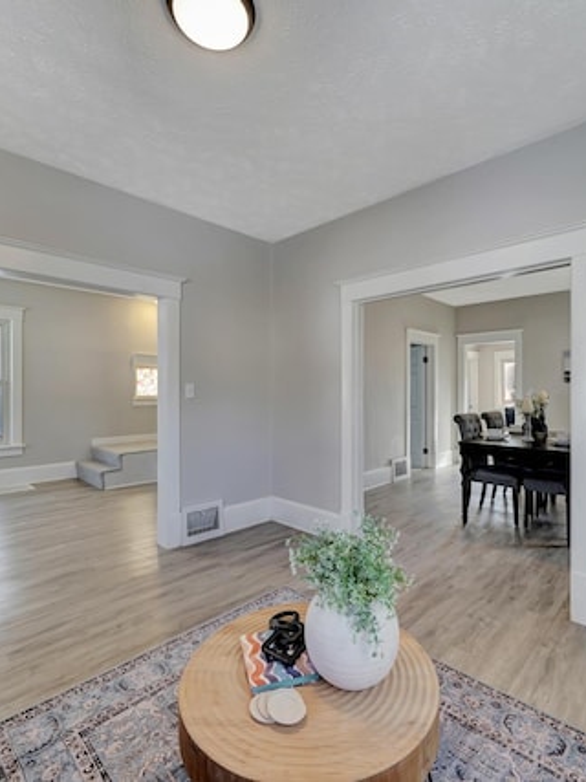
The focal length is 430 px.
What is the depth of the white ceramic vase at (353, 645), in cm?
125.9
